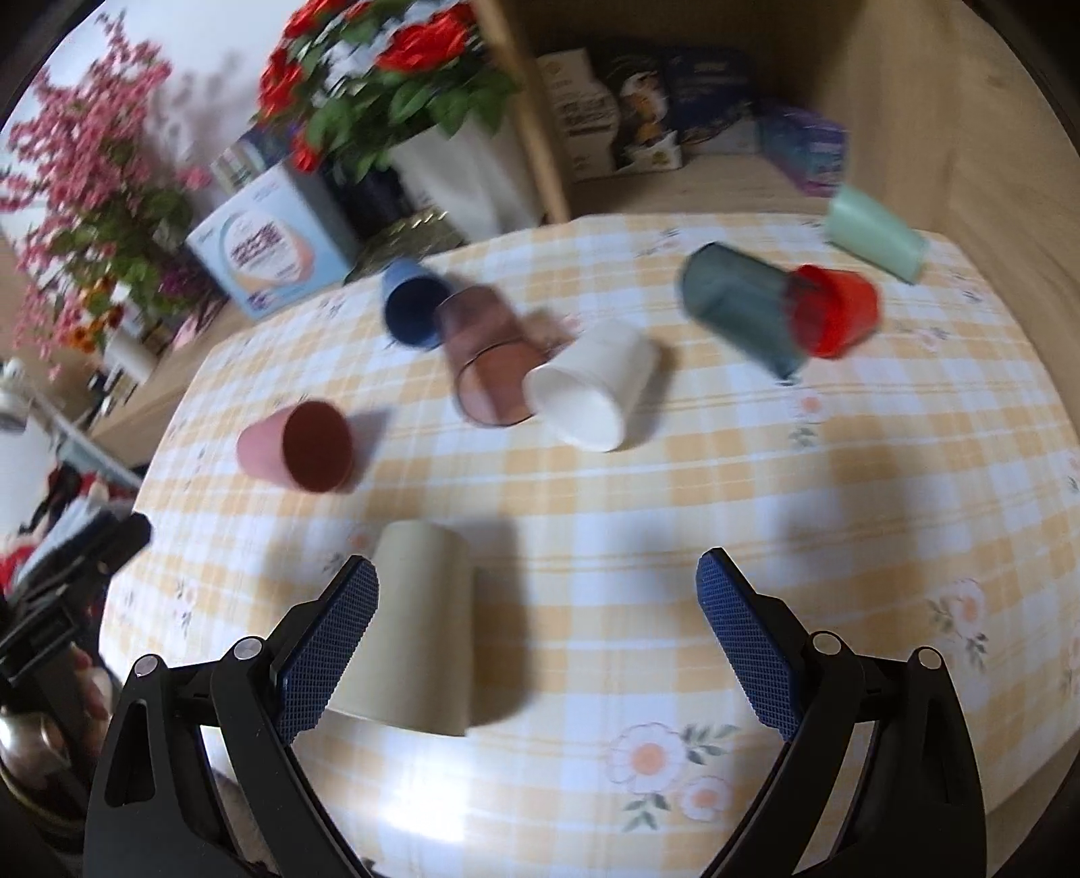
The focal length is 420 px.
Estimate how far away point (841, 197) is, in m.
0.261
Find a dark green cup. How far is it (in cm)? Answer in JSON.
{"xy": [743, 311], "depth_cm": 23.8}
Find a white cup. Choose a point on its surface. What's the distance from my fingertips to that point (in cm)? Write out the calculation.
Where the fingertips would meet: at (535, 564), depth ≈ 12.9 cm
White cup: at (595, 385), depth ≈ 21.9 cm
Forward = object depth − fingertip depth = 21.9 − 12.9 = 9.0 cm
Right of the fingertips ≈ 3.2 cm
Down from the fingertips ≈ -7.0 cm
Total distance = √(forward² + right² + down²) = √(9.0² + 3.2² + (-7.0)²) = 11.8 cm
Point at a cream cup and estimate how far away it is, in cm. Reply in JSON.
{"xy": [419, 629], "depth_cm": 17.2}
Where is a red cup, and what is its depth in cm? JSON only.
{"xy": [838, 311], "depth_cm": 21.1}
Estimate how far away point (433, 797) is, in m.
0.169
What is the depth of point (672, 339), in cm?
29.8
